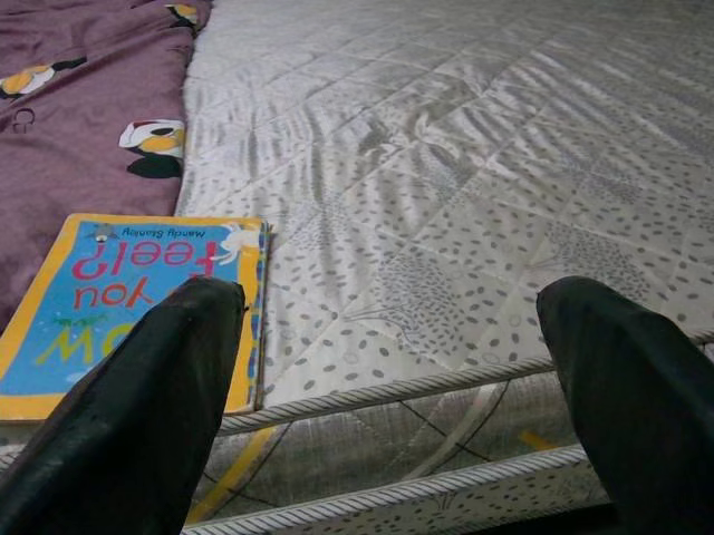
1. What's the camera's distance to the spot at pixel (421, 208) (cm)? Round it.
44 centimetres
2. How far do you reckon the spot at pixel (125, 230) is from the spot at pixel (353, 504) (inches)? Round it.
11 inches
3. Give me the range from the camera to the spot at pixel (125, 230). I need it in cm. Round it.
38 centimetres
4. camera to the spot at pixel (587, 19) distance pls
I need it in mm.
893 millimetres
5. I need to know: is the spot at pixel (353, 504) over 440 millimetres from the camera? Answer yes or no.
no
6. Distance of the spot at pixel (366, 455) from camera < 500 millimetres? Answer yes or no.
yes
